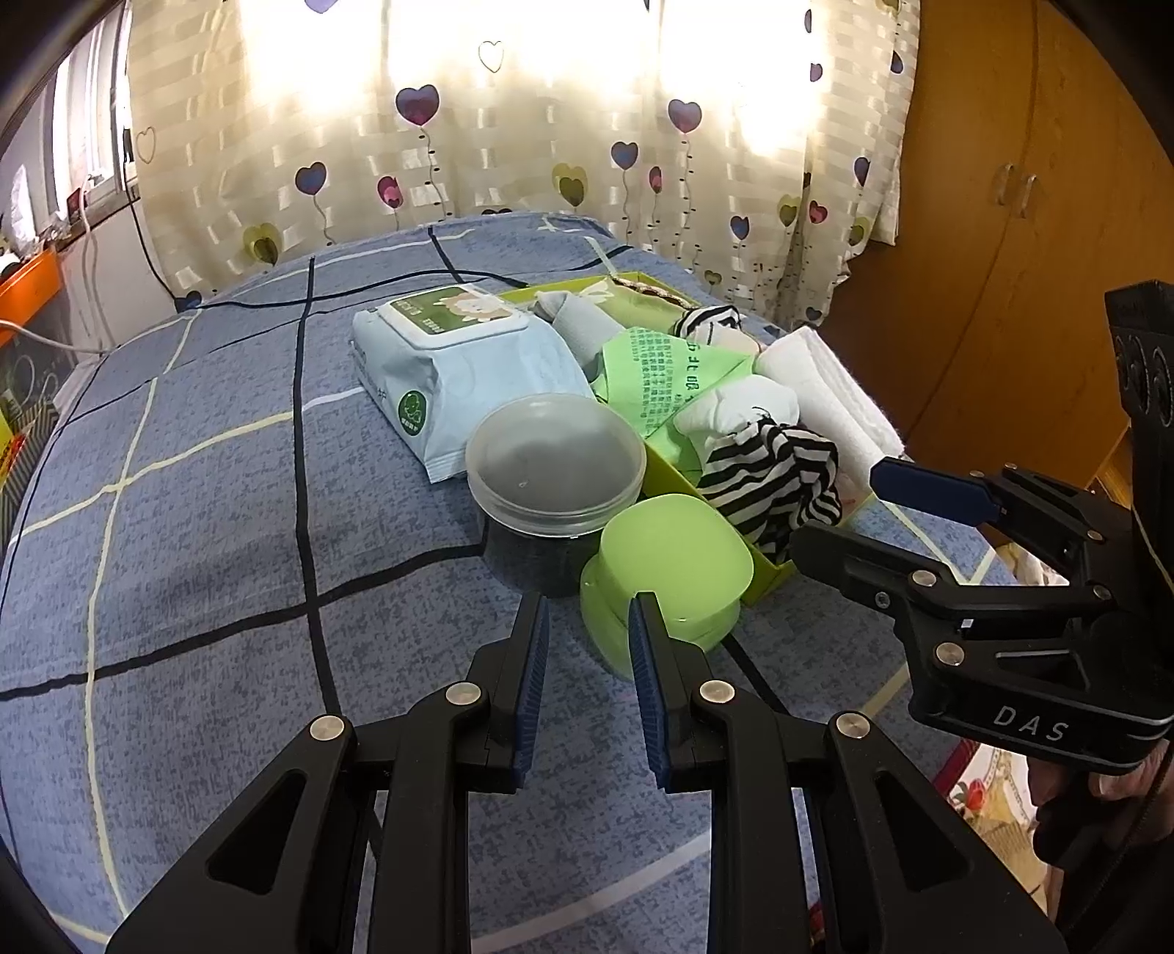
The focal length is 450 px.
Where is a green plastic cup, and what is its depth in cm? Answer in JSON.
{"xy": [665, 573], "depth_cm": 13.8}
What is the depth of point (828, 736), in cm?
6.2
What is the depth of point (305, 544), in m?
0.20
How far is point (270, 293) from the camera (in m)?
0.40
